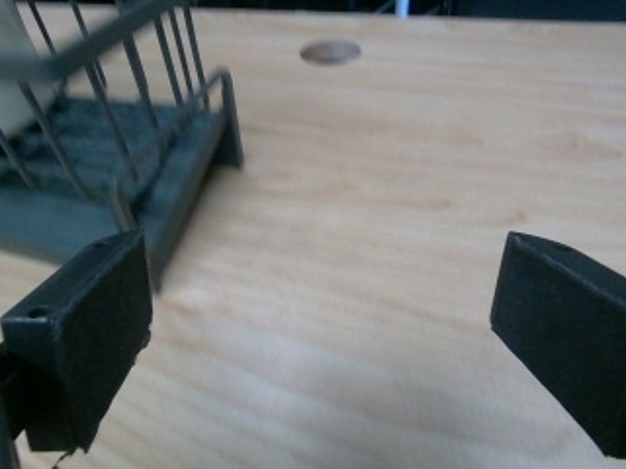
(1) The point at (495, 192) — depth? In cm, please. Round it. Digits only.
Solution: 22
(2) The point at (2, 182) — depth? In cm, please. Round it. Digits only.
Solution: 20
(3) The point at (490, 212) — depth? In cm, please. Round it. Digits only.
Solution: 21
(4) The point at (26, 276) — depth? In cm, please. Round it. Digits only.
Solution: 19
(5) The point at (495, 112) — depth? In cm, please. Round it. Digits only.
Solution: 27
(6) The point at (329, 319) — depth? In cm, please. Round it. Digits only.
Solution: 17
